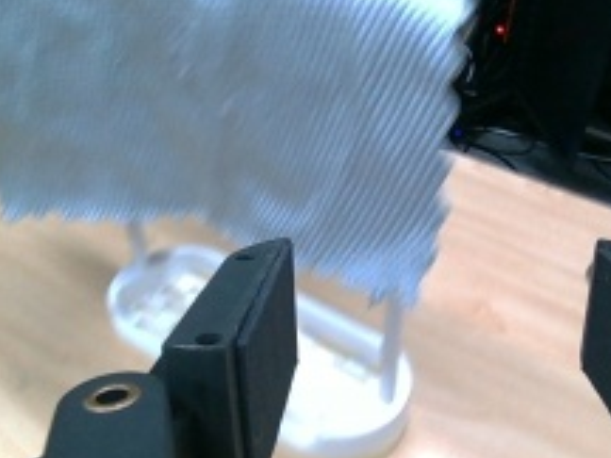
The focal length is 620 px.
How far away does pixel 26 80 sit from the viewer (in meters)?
0.265

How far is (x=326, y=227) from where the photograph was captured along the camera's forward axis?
0.714 feet

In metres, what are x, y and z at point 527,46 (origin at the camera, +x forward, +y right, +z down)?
(1.883, 0.697, -0.574)

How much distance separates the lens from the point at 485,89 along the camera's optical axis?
75.94 inches

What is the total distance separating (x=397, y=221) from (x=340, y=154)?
29mm

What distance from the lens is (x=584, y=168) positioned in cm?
180.1

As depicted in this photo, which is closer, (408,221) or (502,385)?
(408,221)

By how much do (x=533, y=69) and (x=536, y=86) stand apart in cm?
6.6

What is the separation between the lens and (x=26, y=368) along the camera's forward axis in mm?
317

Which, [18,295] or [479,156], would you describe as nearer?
[18,295]

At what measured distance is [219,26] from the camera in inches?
8.31

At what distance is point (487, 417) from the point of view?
281 mm

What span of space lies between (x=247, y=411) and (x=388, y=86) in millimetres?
129

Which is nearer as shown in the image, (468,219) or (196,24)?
(196,24)

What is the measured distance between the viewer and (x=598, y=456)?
0.260 metres

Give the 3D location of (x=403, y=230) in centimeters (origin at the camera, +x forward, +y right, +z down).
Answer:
(20.2, 3.3, 0.0)

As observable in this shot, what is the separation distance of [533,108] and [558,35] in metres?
0.240

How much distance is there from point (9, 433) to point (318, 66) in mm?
214

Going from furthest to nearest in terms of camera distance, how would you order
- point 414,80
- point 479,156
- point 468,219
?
point 479,156, point 468,219, point 414,80

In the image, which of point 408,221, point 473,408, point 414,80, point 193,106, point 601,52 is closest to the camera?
point 414,80

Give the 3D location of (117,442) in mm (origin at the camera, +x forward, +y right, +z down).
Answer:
(63, -18, 21)

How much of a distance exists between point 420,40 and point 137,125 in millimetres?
131

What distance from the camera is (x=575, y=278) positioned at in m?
0.367
